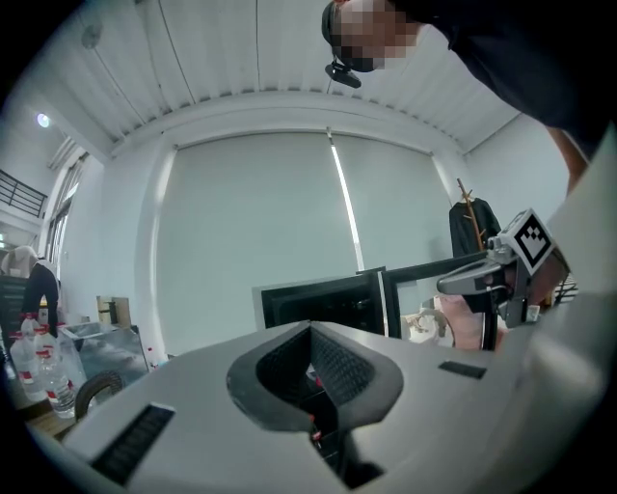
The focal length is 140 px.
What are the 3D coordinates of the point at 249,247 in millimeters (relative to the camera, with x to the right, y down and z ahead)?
(-465, 0, 1140)

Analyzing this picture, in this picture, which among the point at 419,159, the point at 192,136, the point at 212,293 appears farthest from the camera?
the point at 419,159

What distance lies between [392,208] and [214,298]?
6.223 ft

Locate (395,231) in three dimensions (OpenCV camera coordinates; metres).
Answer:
(0.918, -0.168, 1.352)

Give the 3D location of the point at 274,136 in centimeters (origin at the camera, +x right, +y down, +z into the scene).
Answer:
(-35.8, -124.4, 138.0)

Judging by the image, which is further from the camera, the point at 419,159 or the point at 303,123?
the point at 419,159

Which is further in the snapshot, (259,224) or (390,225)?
(390,225)

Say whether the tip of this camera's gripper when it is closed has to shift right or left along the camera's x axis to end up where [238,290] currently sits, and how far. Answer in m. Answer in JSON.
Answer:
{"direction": "left", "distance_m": 0.544}

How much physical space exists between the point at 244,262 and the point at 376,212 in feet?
4.30

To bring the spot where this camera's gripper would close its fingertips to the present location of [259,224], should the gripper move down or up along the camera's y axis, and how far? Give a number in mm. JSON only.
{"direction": "up", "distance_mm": 248}

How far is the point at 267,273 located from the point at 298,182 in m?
0.87

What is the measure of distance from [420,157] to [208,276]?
3108 millimetres

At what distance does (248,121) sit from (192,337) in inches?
87.47

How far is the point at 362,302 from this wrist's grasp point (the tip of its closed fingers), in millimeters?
458

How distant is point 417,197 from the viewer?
1.50m

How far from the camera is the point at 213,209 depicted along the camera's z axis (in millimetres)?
1154

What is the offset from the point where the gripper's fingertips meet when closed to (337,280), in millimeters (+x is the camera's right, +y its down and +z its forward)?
(89, 48, 324)

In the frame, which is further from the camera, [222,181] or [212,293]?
[222,181]

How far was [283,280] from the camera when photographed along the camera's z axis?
1132 millimetres

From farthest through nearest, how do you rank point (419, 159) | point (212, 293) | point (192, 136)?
point (419, 159), point (192, 136), point (212, 293)

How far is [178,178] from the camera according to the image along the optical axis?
115.9 centimetres

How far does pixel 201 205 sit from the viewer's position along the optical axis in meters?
1.15

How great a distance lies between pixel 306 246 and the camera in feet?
3.94

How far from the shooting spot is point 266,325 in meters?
0.31

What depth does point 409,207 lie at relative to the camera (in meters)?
1.44

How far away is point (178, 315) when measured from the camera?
94.8 centimetres

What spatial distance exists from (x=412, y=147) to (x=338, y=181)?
1594 mm
